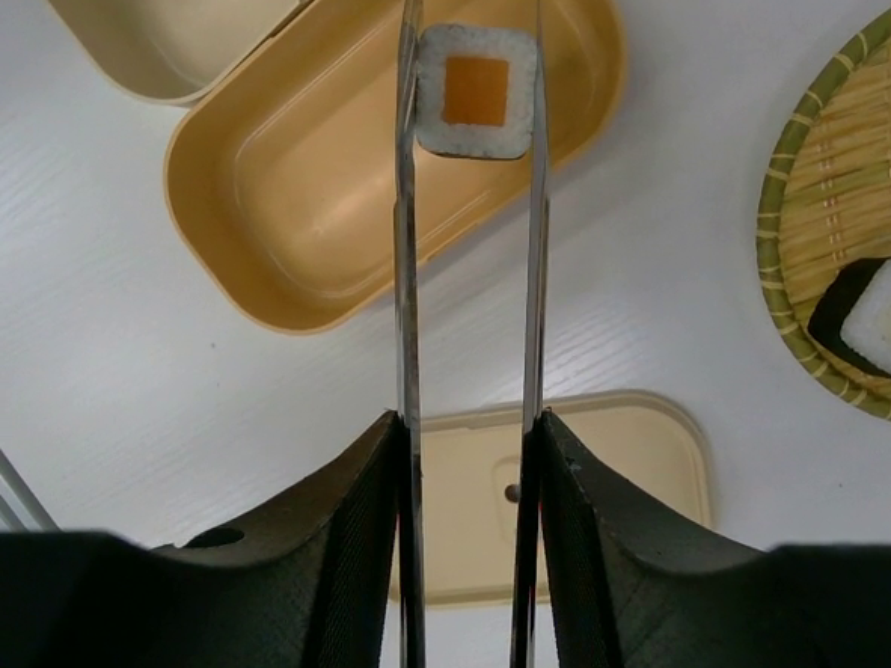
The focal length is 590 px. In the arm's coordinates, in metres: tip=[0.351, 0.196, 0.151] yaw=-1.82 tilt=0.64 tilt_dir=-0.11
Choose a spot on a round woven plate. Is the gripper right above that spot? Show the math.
Round woven plate: at (866, 175)
Spot straight below the gripper: (498, 319)
Gap right in the image: about 0.146 m
Gap up in the image: about 0.067 m
Image right, in the arm's axes = (cos(yaw), sin(yaw)) = (cos(-1.82), sin(-1.82)) = (-0.247, -0.969)
Image up, in the arm's axes = (-sin(yaw), cos(yaw)) = (0.969, -0.247)
Move = gap right * image right + gap up * image up = 0.146 * (-0.247, -0.969) + 0.067 * (0.969, -0.247) = (0.029, -0.158) m
Target = tip + move = (0.351, 0.196) + (0.029, -0.158) = (0.380, 0.038) m
Distance to move = sqrt(0.029^2 + (-0.158)^2) = 0.161 m
Lined up (within 0.02 m)? 0.161 >= 0.02, so no
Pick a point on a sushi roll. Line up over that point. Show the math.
Sushi roll: at (890, 317)
Spot straight below the gripper: (498, 319)
Gap right in the image: about 0.151 m
Gap up in the image: about 0.014 m
Image right, in the arm's axes = (cos(yaw), sin(yaw)) = (cos(-1.82), sin(-1.82)) = (-0.247, -0.969)
Image up, in the arm's axes = (-sin(yaw), cos(yaw)) = (0.969, -0.247)
Move = gap right * image right + gap up * image up = 0.151 * (-0.247, -0.969) + 0.014 * (0.969, -0.247) = (-0.024, -0.150) m
Target = tip + move = (0.351, 0.196) + (-0.024, -0.150) = (0.327, 0.046) m
Distance to move = sqrt((-0.024)^2 + (-0.150)^2) = 0.152 m
Already lined up (within 0.02 m)? 0.152 >= 0.02, so no
